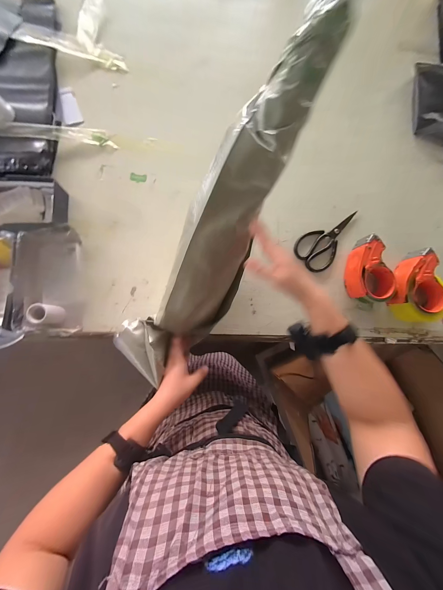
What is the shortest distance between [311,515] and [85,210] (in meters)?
0.67

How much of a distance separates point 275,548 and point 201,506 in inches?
3.12

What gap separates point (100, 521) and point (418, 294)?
77.7 cm

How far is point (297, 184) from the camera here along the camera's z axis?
0.63 m

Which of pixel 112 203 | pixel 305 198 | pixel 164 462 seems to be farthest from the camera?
pixel 305 198

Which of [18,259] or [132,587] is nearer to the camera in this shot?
[132,587]

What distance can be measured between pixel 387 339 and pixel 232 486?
0.54 meters

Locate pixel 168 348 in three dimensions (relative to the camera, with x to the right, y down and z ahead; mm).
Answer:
(-112, 113, 459)

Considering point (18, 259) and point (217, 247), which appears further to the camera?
point (18, 259)

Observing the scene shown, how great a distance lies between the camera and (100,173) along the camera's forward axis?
54.1 centimetres

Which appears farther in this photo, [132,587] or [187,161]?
[187,161]

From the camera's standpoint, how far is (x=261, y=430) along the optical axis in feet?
1.47

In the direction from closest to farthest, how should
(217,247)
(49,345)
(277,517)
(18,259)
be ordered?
(277,517) → (217,247) → (18,259) → (49,345)

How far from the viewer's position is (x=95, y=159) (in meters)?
0.54

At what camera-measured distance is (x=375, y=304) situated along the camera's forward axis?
566 millimetres

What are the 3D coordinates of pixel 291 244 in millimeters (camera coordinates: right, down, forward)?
(181, -130, 563)

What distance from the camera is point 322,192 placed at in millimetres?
616

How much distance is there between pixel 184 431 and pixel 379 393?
0.34 metres

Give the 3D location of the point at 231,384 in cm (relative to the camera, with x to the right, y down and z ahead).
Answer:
(3.2, 28.8, 69.9)

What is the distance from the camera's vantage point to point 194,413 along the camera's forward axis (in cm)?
50.2

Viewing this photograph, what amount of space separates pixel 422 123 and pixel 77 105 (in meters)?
0.97

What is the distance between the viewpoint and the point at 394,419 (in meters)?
0.29

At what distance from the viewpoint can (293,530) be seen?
190mm
